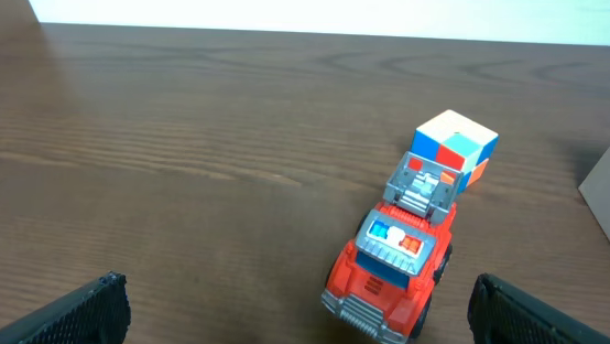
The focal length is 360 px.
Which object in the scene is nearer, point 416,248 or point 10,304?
point 416,248

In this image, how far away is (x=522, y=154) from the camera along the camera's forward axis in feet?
1.188

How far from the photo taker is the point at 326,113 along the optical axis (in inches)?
16.31

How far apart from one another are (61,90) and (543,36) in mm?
701

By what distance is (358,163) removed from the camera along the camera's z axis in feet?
1.150

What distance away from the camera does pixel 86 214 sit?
300mm

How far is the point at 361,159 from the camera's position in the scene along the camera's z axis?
356mm

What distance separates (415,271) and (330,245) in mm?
98

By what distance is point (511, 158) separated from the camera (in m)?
0.359

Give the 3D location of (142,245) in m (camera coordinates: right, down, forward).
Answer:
(-0.129, 0.058, 0.279)

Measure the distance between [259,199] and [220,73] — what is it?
24.2 cm

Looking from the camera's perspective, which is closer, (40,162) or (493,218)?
(493,218)

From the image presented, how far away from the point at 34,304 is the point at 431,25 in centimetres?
59.6

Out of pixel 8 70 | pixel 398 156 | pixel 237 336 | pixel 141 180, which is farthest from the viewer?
pixel 8 70

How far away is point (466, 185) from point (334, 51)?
0.303 meters

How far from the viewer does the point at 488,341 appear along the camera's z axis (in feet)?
0.301

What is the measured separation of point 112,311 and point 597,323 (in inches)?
11.45

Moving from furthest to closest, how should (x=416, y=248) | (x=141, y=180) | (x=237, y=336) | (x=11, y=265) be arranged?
1. (x=141, y=180)
2. (x=11, y=265)
3. (x=237, y=336)
4. (x=416, y=248)

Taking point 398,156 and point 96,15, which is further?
point 96,15

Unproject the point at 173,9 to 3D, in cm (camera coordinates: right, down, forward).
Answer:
(-22.0, -27.2, 58.4)

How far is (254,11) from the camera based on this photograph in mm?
574

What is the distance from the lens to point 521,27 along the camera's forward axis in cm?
55.0

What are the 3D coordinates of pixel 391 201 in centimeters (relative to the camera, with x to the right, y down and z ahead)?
(5.1, 1.7, 21.6)
